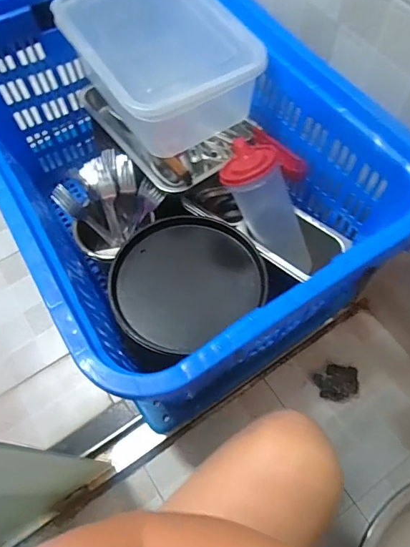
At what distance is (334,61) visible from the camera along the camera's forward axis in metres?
0.66

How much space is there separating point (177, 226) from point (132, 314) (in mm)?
169

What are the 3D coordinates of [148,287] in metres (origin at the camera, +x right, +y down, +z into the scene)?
(-0.086, 0.022, 0.636)

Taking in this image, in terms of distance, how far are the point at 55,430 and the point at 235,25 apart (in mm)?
801

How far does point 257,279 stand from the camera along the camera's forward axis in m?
0.64

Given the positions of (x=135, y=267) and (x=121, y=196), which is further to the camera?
(x=121, y=196)

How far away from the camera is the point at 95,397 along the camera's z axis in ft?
2.83

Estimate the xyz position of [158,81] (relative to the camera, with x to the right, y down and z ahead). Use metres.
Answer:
(-0.065, -0.270, 0.595)

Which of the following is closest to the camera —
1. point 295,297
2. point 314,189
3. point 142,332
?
point 295,297

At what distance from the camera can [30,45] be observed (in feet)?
2.36

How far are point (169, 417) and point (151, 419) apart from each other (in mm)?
34

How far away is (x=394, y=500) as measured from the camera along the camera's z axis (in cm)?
64.3

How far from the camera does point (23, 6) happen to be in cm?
67.6

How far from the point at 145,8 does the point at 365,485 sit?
918mm

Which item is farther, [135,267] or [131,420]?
[131,420]

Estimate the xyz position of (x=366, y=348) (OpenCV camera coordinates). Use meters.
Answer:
(0.360, 0.167, 0.916)

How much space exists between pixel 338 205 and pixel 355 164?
81mm

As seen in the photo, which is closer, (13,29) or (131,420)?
(13,29)

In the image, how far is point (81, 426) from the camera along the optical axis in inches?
33.23

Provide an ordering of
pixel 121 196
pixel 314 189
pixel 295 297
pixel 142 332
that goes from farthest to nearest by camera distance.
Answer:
pixel 121 196 → pixel 314 189 → pixel 142 332 → pixel 295 297

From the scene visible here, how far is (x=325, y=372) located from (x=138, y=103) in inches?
24.85

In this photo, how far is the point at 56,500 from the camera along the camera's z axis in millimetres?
705

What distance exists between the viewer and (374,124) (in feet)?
1.76
